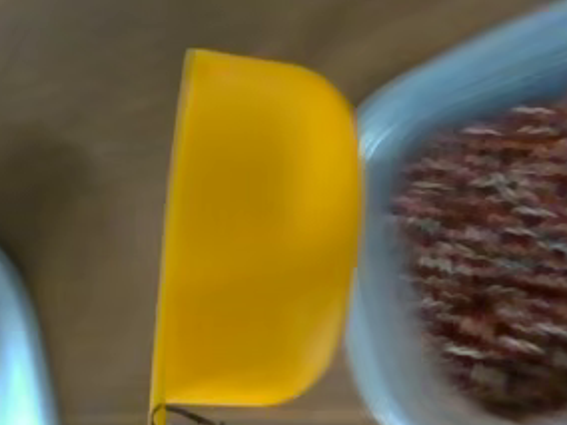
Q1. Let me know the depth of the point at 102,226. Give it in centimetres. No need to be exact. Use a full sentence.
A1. From the viewpoint of this photo, the point at 102,226 is 32 centimetres away.

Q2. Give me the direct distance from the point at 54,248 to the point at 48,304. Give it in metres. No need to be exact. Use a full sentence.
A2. In the real scene, the point at 54,248 and the point at 48,304 are separated by 0.03 metres, point to point.

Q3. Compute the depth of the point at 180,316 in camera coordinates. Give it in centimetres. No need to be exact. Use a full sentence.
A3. The point at 180,316 lies at roughly 11 centimetres from the camera.

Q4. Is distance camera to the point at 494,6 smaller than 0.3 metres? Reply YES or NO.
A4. YES

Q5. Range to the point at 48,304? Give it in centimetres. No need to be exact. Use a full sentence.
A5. The z-distance from the camera to the point at 48,304 is 33 centimetres.

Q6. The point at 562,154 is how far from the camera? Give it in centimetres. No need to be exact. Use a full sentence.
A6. The estimated depth of the point at 562,154 from the camera is 20 centimetres.

